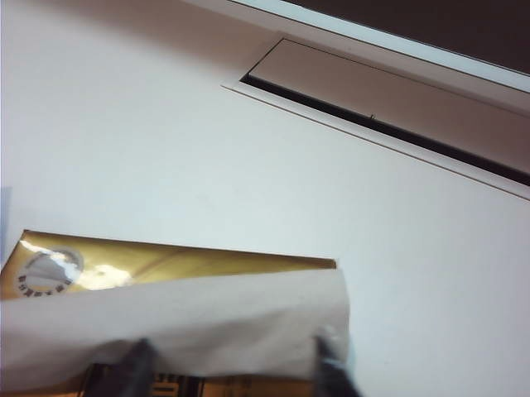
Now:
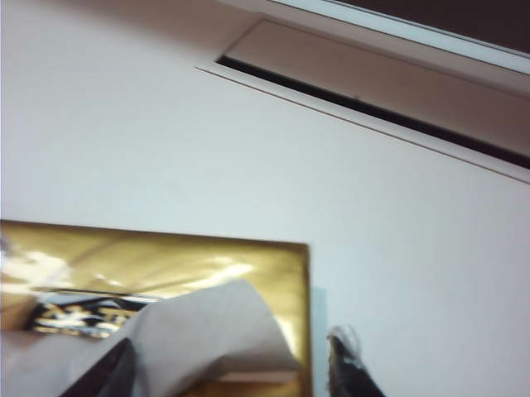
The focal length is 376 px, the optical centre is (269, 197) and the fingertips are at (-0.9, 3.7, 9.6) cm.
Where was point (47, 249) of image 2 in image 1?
[114, 262]
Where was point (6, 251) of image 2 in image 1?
[77, 264]
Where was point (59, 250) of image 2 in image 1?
[124, 263]
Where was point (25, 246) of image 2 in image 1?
[94, 259]
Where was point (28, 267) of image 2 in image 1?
[98, 279]
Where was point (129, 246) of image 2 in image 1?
[181, 260]
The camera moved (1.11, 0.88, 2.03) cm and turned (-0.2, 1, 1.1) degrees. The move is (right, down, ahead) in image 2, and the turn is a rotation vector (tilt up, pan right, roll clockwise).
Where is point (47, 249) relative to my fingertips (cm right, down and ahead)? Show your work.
In image 1: (114, 262)
Lens distortion: small
Without the rotation = (114, 262) rotated by (0.2, -1, -1.1) degrees = (108, 264)
Disparity in x = 108 − 47 = 61 px
Pixels from centre = 108 − 269 = -161 px
Depth = (focal length × move right − pixels from centre × move ahead) / disparity = (376 × 1.11 − (-161) × 2.03) / 61 = (417.36 − (-326.83)) / 61 = 744.19 / 61 = 12.2 cm
Right of the camera = (x − centre x) × depth / focal length = (47 − 269) × 12.2 / 376 = -7.2 cm
Down from the camera = (y − centre y) × depth / focal length = (249 − 197) × 12.2 / 376 = 1.7 cm
From the fingertips = (right, down, depth) − fingertips = (-7.2, 1.7, 12.2) − (-0.9, 3.7, 9.6) = (-6.3, -2.0, 2.6) cm
Would the fingertips close on that exact spot? no
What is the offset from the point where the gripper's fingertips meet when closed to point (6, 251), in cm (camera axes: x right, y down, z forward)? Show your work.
In image 1: (77, 264)
Lens distortion: small
Without the rotation = (77, 264) rotated by (0.2, -1, -1.1) degrees = (70, 267)
Disparity in x = 70 − 6 = 64 px
Pixels from centre = 70 − 269 = -199 px
Depth = (focal length × move right − pixels from centre × move ahead) / disparity = (376 × 1.11 − (-199) × 2.03) / 64 = (417.36 − (-403.97)) / 64 = 821.33 / 64 = 12.8 cm
Right of the camera = (x − centre x) × depth / focal length = (6 − 269) × 12.8 / 376 = -9.0 cm
Down from the camera = (y − centre y) × depth / focal length = (251 − 197) × 12.8 / 376 = 1.8 cm
From the fingertips = (right, down, depth) − fingertips = (-9.0, 1.8, 12.8) − (-0.9, 3.7, 9.6) = (-8.1, -1.9, 3.2) cm
Would the fingertips close on that exact spot? no
